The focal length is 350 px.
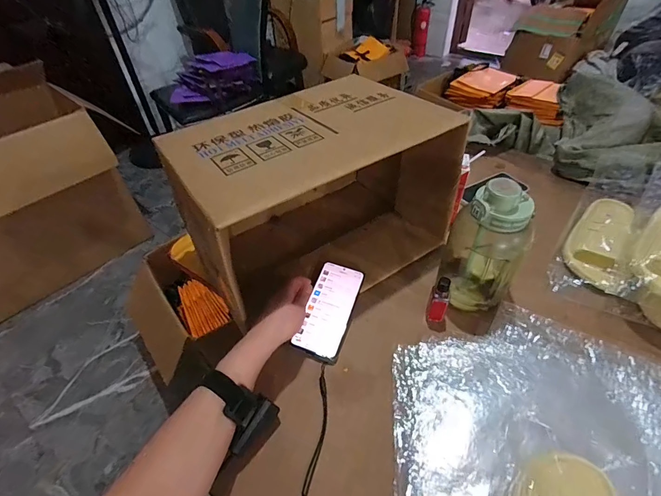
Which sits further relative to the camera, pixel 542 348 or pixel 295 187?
pixel 542 348

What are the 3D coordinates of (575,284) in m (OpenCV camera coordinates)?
(0.422, 0.063, 0.609)

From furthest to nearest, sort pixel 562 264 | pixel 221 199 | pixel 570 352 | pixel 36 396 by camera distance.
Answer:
pixel 36 396 → pixel 562 264 → pixel 570 352 → pixel 221 199

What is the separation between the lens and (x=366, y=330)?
0.558m

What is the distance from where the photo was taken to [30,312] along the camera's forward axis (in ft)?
5.130

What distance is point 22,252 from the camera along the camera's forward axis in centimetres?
149.8

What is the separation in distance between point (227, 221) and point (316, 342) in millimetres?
251

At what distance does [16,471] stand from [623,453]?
1544 mm

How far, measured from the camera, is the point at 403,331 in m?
0.558

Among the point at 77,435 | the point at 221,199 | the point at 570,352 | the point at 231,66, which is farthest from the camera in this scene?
the point at 231,66

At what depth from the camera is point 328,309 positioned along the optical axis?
0.573 metres

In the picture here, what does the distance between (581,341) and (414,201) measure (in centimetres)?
36.4

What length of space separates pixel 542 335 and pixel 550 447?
6.72 inches

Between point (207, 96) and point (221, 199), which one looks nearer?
point (221, 199)

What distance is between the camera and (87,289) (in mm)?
1586

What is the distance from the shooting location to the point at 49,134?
1.325m

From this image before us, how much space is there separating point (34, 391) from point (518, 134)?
182.9cm

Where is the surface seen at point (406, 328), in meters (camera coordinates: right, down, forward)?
(0.122, 0.128, 0.563)

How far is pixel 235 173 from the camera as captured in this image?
0.457m

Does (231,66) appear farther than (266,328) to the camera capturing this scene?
Yes

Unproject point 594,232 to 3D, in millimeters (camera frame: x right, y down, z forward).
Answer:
(481, -28, 645)

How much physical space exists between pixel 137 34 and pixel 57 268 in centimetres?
148.5

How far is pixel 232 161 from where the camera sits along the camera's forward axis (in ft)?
1.579
